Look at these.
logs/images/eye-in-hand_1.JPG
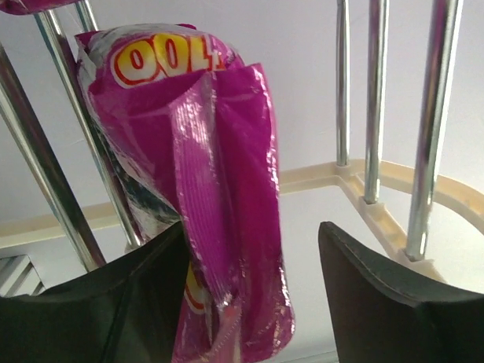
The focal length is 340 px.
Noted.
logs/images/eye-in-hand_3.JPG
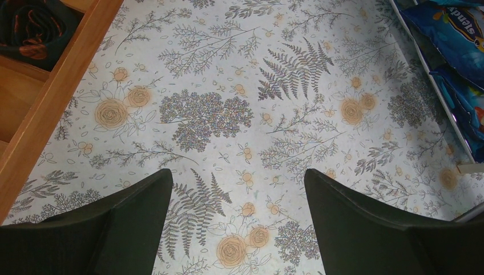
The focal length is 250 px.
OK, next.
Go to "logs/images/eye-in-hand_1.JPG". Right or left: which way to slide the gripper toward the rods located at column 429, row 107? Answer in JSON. {"result": "right"}
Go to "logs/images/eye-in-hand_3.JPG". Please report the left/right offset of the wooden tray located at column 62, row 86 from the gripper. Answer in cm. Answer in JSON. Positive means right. {"right_cm": -20.6}
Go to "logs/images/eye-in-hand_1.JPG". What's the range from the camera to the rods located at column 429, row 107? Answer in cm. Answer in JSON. {"result_cm": 14.5}
